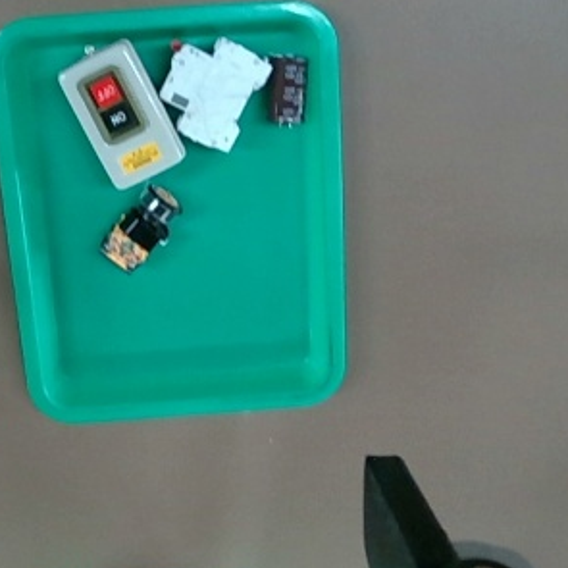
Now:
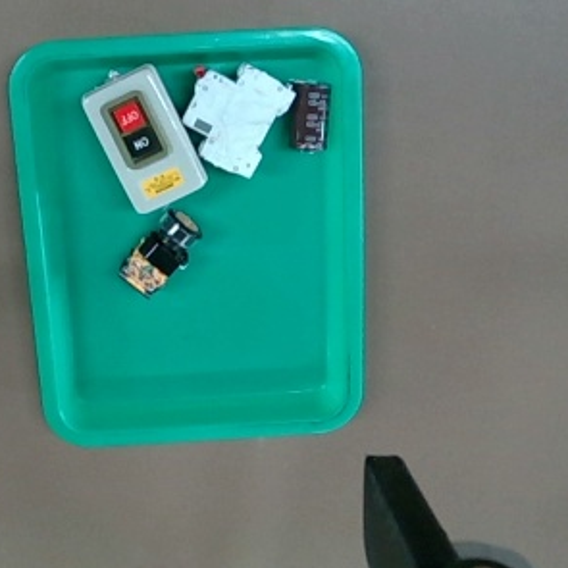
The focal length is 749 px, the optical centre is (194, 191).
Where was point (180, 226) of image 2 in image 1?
[159, 201]
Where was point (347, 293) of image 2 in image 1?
[328, 267]
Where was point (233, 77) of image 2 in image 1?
[210, 51]
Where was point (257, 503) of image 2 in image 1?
[242, 477]
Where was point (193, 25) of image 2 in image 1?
[169, 1]
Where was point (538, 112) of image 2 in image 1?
[516, 83]
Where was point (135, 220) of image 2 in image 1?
[115, 196]
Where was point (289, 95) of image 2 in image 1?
[266, 68]
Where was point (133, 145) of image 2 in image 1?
[110, 120]
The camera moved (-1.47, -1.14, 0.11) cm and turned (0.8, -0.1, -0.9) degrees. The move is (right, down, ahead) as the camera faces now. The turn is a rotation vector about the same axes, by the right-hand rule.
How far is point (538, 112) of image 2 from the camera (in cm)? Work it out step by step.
Same point in image 1: (516, 83)
Lens distortion: small
Without the rotation = (516, 83) rotated by (-0.8, 0.1, 0.9) degrees = (519, 99)
Parallax in x = 519 - 538 = -19 px
Pixels from centre = 519 - 194 = 325 px
Depth = (focal length * move right - pixels from centre * move ahead) / parallax = (749 * (-1.47) - 325 * 0.11) / (-19) = (-1101.03 - 35.75) / (-19) = -1136.78 / (-19) = 59.8 cm
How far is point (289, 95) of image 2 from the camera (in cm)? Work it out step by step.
Same point in image 1: (266, 68)
Lens distortion: small
Without the rotation = (266, 68) rotated by (-0.8, 0.1, 0.9) degrees = (269, 80)
Parallax in x = 269 - 289 = -20 px
Pixels from centre = 269 - 194 = 75 px
Depth = (focal length * move right - pixels from centre * move ahead) / parallax = (749 * (-1.47) - 75 * 0.11) / (-20) = (-1101.03 - 8.25) / (-20) = -1109.28 / (-20) = 55.5 cm
